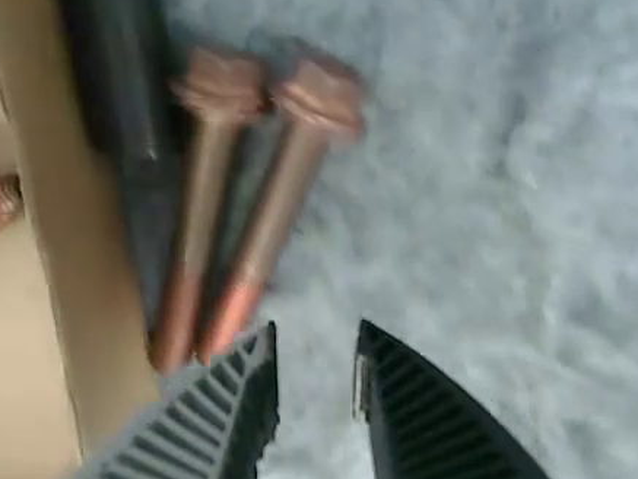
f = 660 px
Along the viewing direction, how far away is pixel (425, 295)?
~14.9 cm.
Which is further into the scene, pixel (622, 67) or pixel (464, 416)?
Pixel (622, 67).
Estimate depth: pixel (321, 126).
~13.8 cm.
